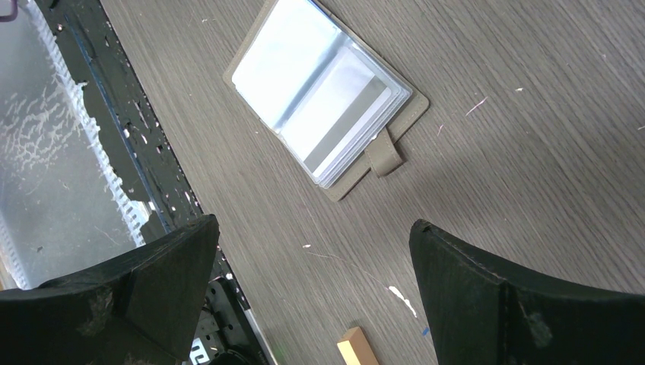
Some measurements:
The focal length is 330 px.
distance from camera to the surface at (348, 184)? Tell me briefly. Approximately 0.258 m.
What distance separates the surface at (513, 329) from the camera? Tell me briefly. I'd say 0.072 m.
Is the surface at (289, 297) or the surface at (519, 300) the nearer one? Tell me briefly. The surface at (519, 300), I think.
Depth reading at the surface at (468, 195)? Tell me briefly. Its depth is about 0.219 m.
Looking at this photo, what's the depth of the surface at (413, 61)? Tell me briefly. Its depth is about 0.226 m.
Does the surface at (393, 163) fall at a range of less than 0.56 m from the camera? yes
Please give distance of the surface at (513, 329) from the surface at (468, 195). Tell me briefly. ~0.161 m
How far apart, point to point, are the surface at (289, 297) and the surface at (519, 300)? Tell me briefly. About 0.257 m apart.
